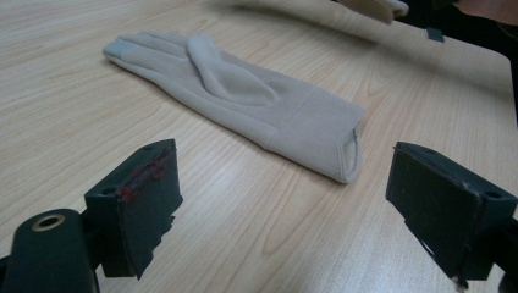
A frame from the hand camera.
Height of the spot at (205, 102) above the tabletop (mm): 0
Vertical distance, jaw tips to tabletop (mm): 51
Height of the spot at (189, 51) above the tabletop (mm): 15
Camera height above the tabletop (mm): 136
